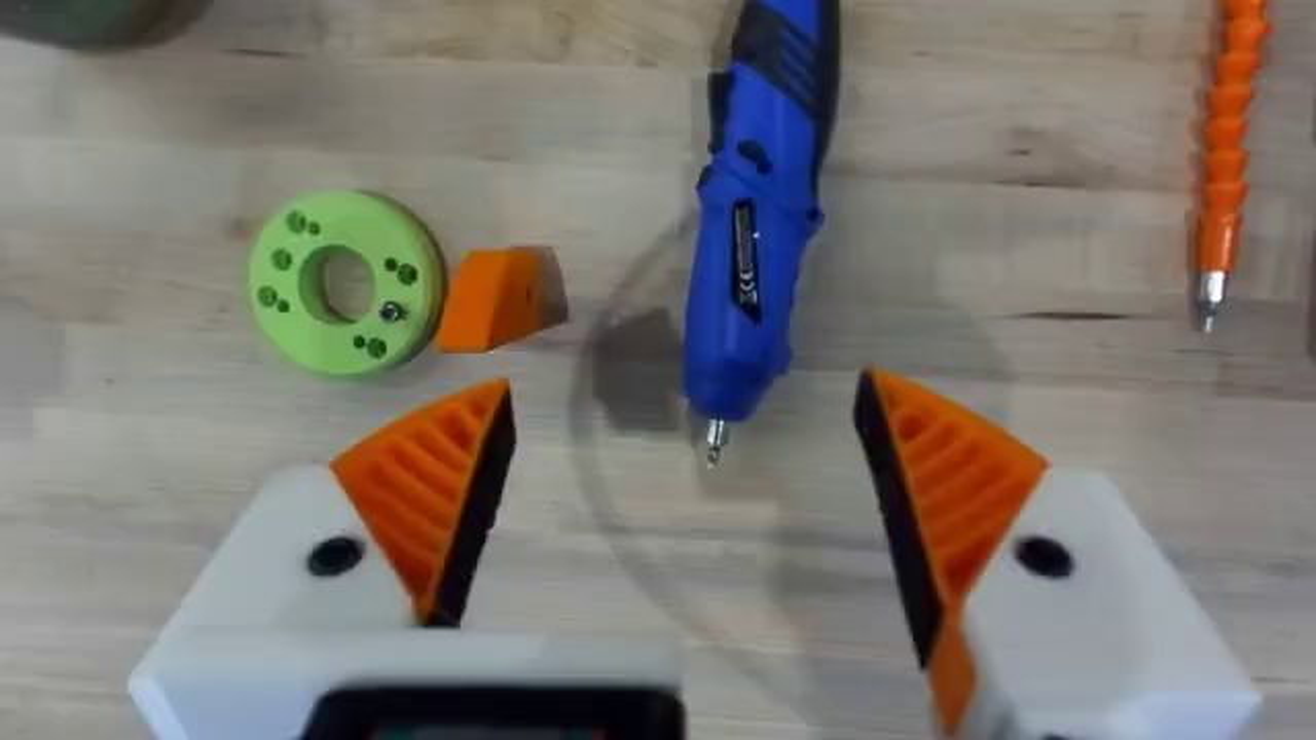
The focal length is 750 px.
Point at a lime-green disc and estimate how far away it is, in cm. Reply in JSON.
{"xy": [332, 223], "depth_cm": 34.9}
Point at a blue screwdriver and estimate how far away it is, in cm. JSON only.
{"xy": [774, 89], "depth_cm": 31.3}
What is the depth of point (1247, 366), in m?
0.351
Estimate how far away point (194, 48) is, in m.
0.363
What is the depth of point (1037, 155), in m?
0.345
